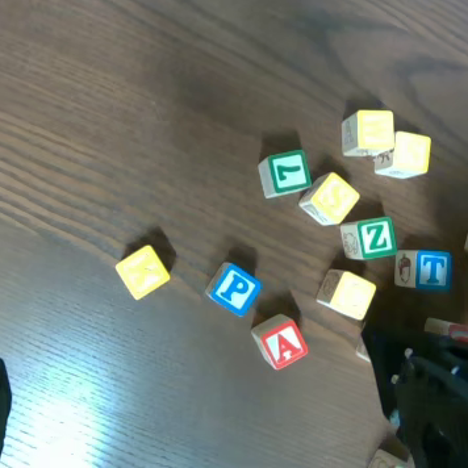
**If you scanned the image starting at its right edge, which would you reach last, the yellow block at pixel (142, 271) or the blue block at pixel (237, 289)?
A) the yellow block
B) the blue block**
A)

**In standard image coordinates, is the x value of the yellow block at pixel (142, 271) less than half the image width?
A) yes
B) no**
A)

